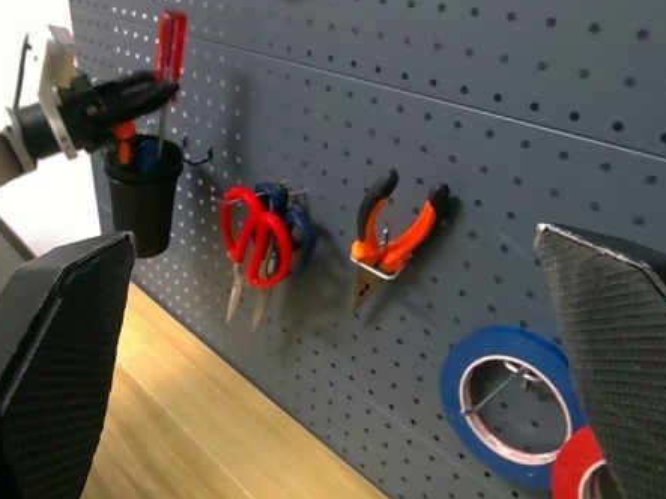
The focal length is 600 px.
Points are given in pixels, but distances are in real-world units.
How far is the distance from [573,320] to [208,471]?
0.573 meters

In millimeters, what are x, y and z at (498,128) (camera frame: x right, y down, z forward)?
(104, -77, 380)

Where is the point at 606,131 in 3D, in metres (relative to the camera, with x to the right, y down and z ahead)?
(0.151, -0.066, 0.336)

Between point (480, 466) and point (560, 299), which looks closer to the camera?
point (560, 299)

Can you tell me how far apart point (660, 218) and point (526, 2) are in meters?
0.142

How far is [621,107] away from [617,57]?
0.087ft

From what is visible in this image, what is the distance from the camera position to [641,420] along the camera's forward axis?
0.081 metres

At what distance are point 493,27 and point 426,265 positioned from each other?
0.180m

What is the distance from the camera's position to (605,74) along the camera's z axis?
1.070ft

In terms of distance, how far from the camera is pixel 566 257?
0.100 meters

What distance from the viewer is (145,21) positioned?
0.624 meters

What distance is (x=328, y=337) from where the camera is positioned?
1.969 feet

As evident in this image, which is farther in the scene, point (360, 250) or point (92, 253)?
point (360, 250)

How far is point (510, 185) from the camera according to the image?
15.27 inches

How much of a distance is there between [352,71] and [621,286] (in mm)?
394

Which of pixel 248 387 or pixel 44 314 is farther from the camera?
pixel 248 387

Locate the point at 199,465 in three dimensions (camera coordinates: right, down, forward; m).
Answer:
(-0.137, 0.220, 0.610)

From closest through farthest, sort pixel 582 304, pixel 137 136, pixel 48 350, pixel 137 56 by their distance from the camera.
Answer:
pixel 48 350
pixel 582 304
pixel 137 136
pixel 137 56

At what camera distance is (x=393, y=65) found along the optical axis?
42.2cm

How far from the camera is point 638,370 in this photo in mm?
81

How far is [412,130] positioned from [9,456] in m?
0.394

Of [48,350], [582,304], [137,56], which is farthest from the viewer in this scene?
[137,56]

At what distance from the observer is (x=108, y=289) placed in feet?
0.290
